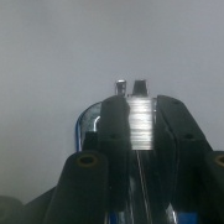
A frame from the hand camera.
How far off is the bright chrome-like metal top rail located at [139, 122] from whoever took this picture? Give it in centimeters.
9.6 cm

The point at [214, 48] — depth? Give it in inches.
7.2 in

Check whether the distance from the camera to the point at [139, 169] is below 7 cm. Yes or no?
No

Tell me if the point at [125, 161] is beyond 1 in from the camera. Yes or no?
Yes

